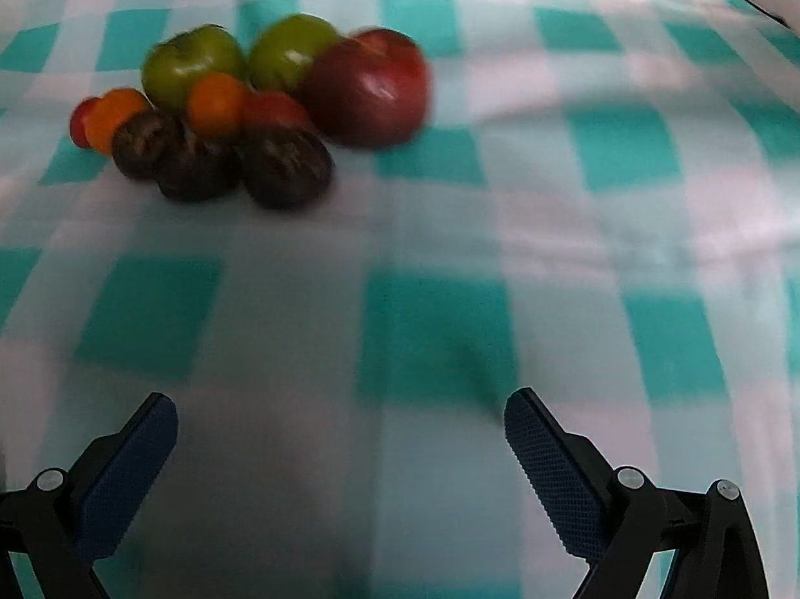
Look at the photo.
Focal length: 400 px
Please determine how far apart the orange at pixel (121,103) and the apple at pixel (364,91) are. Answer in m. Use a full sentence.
The segment joining the orange at pixel (121,103) and the apple at pixel (364,91) has a length of 0.142 metres.
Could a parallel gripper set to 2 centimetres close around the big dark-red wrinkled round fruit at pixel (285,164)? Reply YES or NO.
NO.
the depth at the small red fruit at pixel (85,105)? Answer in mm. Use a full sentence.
The distance from the camera to the small red fruit at pixel (85,105) is 203 millimetres.
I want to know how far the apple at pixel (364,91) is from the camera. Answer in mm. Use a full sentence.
From the lens, the apple at pixel (364,91) is about 166 millimetres away.
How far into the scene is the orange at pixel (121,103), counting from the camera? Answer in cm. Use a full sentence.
From the lens, the orange at pixel (121,103) is about 18.8 centimetres away.
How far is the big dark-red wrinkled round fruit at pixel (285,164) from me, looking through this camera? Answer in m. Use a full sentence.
Looking through the camera, the big dark-red wrinkled round fruit at pixel (285,164) is about 0.161 metres away.
